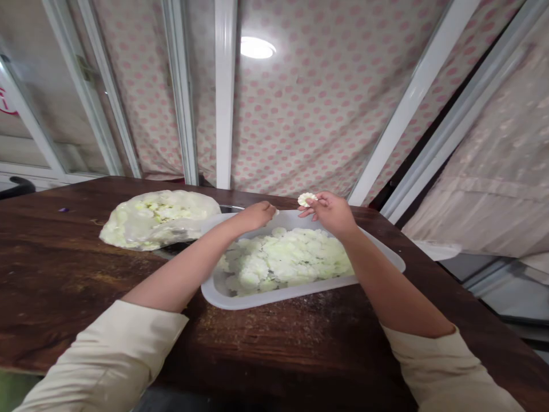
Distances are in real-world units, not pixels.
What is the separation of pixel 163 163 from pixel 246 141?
39.6 cm

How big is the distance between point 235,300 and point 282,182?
27.65 inches

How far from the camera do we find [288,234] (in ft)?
1.526

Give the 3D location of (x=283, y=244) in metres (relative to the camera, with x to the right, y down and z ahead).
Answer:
(0.021, 0.114, 0.401)

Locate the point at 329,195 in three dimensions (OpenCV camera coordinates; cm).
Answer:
(9.6, -2.5, 31.0)

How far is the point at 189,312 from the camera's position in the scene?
10.72 inches

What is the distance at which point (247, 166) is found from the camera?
2.662 ft

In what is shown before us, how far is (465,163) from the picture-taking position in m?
0.611

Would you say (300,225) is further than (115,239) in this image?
Yes

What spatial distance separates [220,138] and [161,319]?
692mm

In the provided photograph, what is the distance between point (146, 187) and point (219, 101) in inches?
21.63

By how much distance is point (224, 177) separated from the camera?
773 millimetres

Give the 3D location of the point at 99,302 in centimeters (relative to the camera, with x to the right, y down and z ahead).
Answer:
(-26.5, 19.4, 27.1)

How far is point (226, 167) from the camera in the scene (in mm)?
746

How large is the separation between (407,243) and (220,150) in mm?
770

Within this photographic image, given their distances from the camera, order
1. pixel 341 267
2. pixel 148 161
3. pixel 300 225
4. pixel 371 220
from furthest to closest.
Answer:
pixel 148 161 → pixel 371 220 → pixel 300 225 → pixel 341 267

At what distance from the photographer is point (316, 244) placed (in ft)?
1.389

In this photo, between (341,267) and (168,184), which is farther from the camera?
(168,184)

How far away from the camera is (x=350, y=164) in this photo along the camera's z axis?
2.532 ft

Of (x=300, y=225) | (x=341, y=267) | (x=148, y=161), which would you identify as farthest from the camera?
(x=148, y=161)

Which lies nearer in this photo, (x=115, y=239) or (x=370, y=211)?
(x=115, y=239)

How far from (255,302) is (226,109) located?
0.729 meters

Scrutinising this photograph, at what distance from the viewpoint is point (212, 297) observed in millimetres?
223
